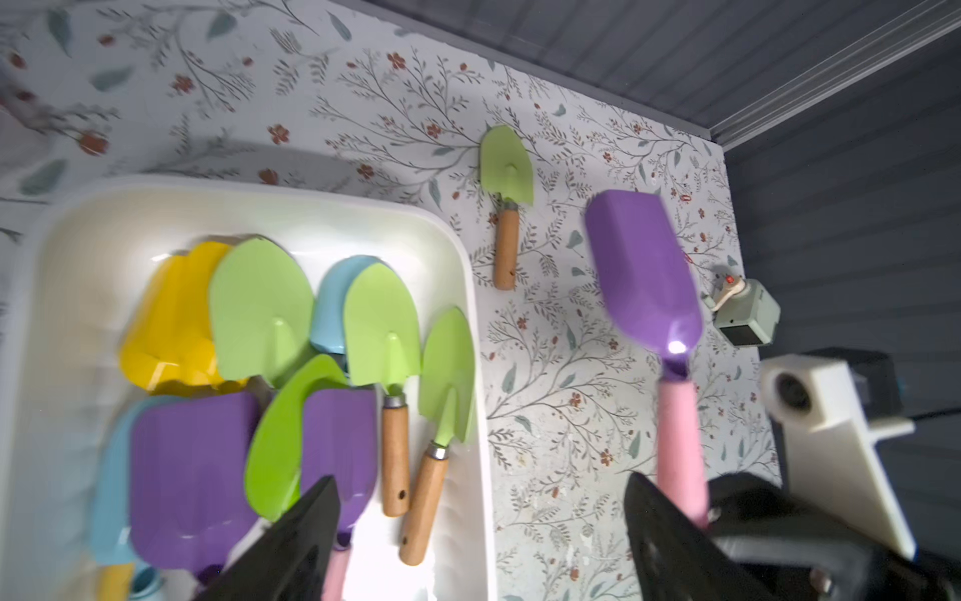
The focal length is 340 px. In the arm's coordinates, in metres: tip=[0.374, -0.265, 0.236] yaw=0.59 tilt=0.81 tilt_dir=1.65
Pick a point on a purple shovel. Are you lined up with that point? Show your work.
Purple shovel: at (338, 409)
Going straight down, the gripper lands at: (369, 422)
Gap right in the picture ≈ -0.023 m
Gap up in the picture ≈ 0.009 m
Picture right, in the arm's axes = (cos(yaw), sin(yaw)) = (cos(0.59), sin(0.59)) = (0.831, 0.556)
Picture up, in the arm's axes = (-sin(yaw), cos(yaw)) = (-0.556, 0.831)
Move = gap right × picture right + gap up × picture up = -0.023 × (0.831, 0.556) + 0.009 × (-0.556, 0.831) = (-0.024, -0.005) m
Goal = tip + move = (0.374, -0.265) + (-0.024, -0.005) = (0.350, -0.270) m
Distance to move = √((-0.024)² + (-0.005)²) = 0.025 m
Lined up (within 0.02 m)? 0.025 ≥ 0.02, so no
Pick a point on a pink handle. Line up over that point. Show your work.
Pink handle: at (682, 483)
Going straight down, the gripper lands at: (369, 422)
Gap right in the picture ≈ 0.120 m
Gap up in the picture ≈ -0.017 m
Picture right, in the arm's axes = (cos(yaw), sin(yaw)) = (cos(0.59), sin(0.59)) = (0.831, 0.556)
Picture up, in the arm's axes = (-sin(yaw), cos(yaw)) = (-0.556, 0.831)
Move = gap right × picture right + gap up × picture up = 0.120 × (0.831, 0.556) + (-0.017) × (-0.556, 0.831) = (0.109, 0.053) m
Goal = tip + move = (0.374, -0.265) + (0.109, 0.053) = (0.483, -0.212) m
Distance to move = √(0.109² + 0.053²) = 0.121 m
Already lined up (within 0.02 m)? 0.121 ≥ 0.02, so no
